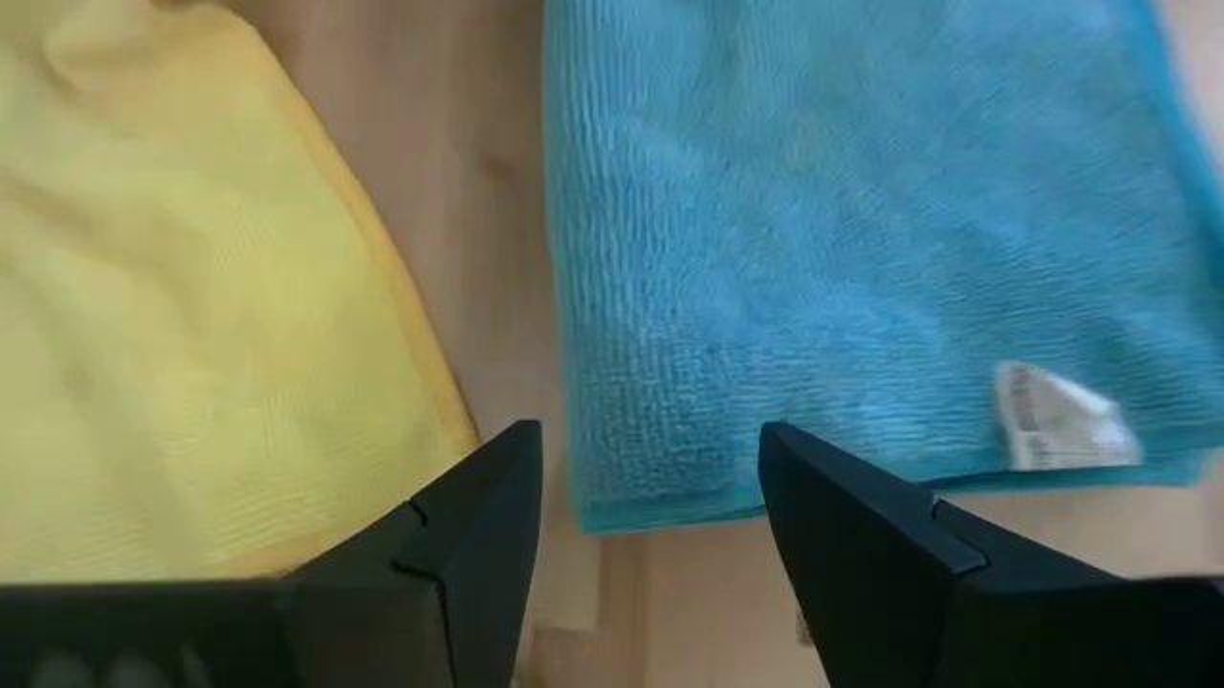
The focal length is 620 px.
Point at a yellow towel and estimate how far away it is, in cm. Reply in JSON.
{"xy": [192, 327], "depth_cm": 14.0}
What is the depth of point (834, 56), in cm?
14.3
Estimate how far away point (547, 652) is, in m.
0.132
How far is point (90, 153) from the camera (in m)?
0.145
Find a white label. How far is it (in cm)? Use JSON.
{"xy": [1058, 417], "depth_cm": 11.9}
